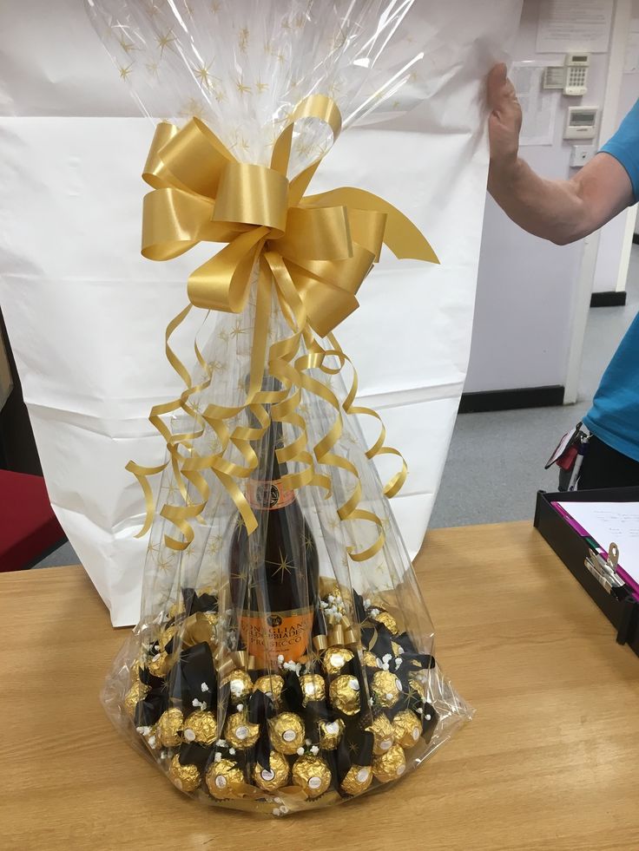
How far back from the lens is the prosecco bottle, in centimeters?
The camera is 89.7 cm from the prosecco bottle.
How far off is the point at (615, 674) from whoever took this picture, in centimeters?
It's roughly 98.7 cm from the lens.
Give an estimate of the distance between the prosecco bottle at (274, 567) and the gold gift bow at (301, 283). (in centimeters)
Estimated: 27.5 cm.
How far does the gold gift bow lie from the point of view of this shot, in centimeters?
Its depth is about 84.5 cm.
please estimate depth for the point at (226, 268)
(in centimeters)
Depth: 81.1 cm.
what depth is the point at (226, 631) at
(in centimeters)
90.1 cm from the camera.
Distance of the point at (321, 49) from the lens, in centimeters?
I'd estimate 86.3 cm.
